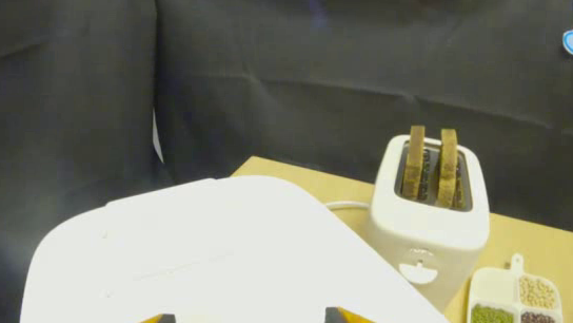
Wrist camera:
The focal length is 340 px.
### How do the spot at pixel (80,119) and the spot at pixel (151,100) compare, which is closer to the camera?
The spot at pixel (80,119)

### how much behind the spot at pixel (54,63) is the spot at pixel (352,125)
18 cm

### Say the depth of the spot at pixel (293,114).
71 cm

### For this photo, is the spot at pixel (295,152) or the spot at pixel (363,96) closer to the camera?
The spot at pixel (363,96)

